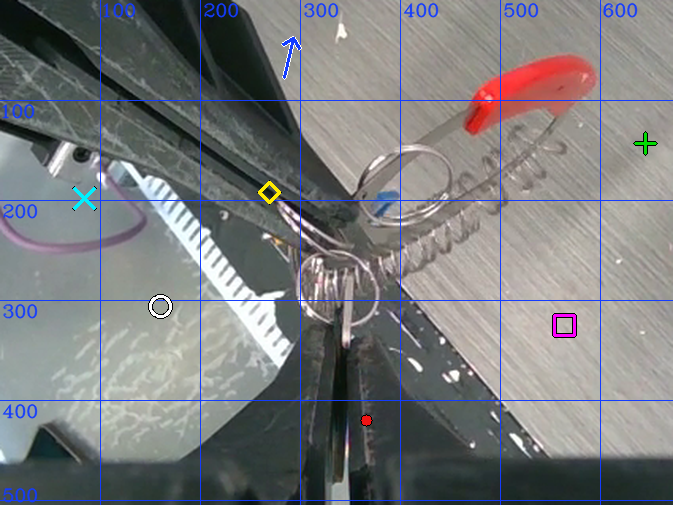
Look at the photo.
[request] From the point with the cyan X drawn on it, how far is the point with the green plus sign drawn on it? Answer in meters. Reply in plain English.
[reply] The distance separating the point with the cyan X drawn on it and the point with the green plus sign drawn on it is roughly 0.492 metres.
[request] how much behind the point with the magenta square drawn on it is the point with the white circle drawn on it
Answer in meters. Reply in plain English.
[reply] The additional distance from the camera to the point with the white circle drawn on it, beyond the point with the magenta square drawn on it, is 0.156 metres.
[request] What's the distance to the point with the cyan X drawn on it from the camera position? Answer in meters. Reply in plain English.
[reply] The point with the cyan X drawn on it has a depth from the camera of 0.659 metres.
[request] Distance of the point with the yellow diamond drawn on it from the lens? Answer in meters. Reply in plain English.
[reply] In this image, the depth of the point with the yellow diamond drawn on it is roughly 0.149 metres.
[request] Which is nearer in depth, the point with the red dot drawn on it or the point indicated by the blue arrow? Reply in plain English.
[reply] Of the point with the red dot drawn on it and the point indicated by the blue arrow, nearest the camera position is the point with the red dot drawn on it.
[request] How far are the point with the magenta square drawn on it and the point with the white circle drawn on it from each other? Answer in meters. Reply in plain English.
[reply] The point with the magenta square drawn on it and the point with the white circle drawn on it sit about 0.353 metres from each other.
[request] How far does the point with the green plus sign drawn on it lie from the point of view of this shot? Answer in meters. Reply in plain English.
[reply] The depth of the point with the green plus sign drawn on it is 0.441 metres.
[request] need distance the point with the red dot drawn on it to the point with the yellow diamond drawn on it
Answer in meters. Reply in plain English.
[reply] distance from the point with the red dot drawn on it to the point with the yellow diamond drawn on it is roughly 0.070 metres
